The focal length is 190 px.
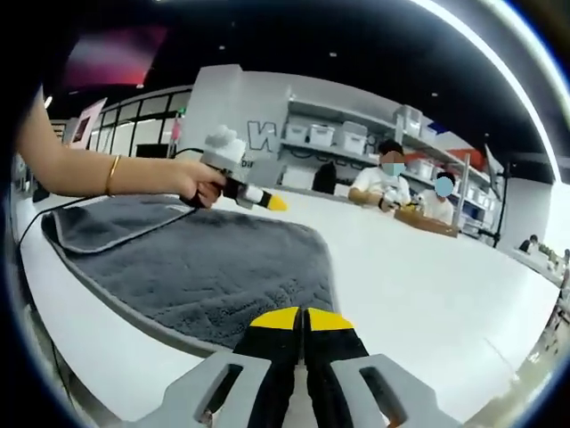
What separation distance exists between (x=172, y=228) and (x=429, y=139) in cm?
313.3

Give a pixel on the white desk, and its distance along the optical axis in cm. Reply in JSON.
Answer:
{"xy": [427, 286], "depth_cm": 20.6}

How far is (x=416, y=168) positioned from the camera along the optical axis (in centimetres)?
231.1

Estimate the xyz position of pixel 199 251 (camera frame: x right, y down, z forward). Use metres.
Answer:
(-0.109, 0.032, 0.193)

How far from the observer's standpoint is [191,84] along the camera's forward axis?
8.414 feet

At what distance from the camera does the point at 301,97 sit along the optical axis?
2.46m

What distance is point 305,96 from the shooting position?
245.3 cm

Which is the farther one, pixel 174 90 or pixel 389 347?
pixel 174 90

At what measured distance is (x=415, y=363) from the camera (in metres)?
0.09

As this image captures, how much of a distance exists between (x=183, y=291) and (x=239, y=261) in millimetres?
76

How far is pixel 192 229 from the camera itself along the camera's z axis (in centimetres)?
24.8

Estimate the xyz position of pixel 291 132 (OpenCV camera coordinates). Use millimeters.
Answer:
(-53, -1124, 2158)

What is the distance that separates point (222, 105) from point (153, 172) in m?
2.88

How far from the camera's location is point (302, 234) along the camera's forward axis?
32.2cm

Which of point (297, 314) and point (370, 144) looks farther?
point (370, 144)

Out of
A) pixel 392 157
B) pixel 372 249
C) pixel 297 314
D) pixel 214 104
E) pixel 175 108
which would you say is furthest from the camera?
pixel 175 108

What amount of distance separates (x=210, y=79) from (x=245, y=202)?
10.371ft

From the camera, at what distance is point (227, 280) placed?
6.08 inches
